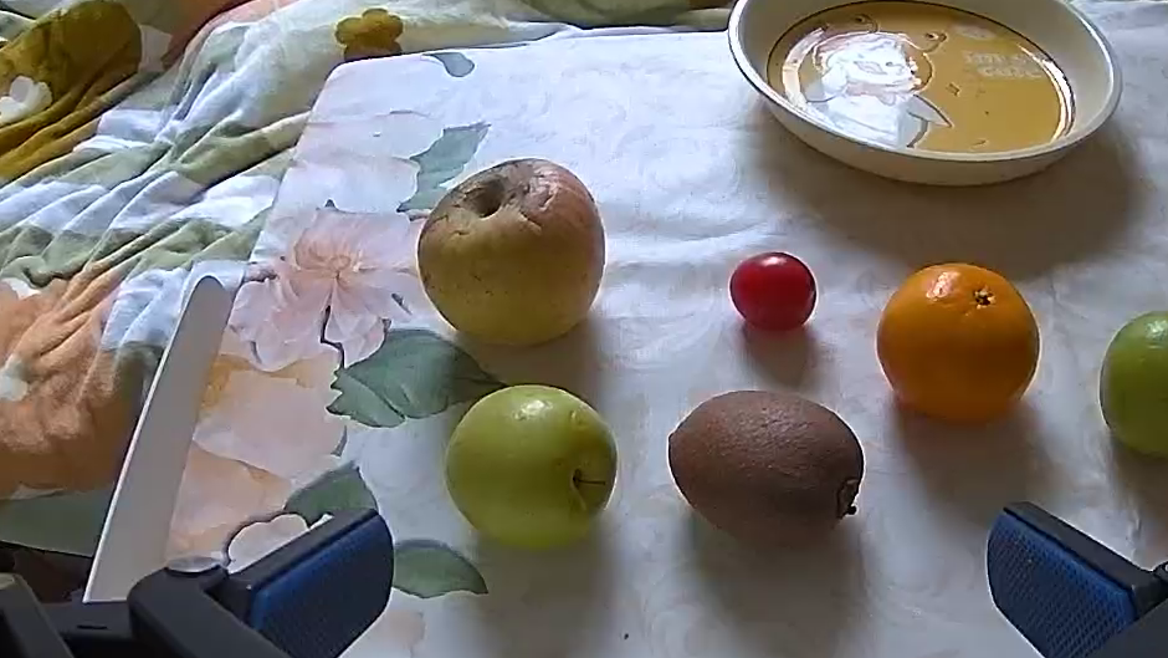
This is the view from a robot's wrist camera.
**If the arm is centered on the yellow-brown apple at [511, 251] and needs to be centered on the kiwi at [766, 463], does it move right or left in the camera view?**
Right.

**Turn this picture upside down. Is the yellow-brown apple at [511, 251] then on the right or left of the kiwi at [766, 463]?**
Right.

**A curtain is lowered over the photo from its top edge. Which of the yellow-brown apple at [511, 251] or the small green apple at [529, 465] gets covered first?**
The yellow-brown apple.

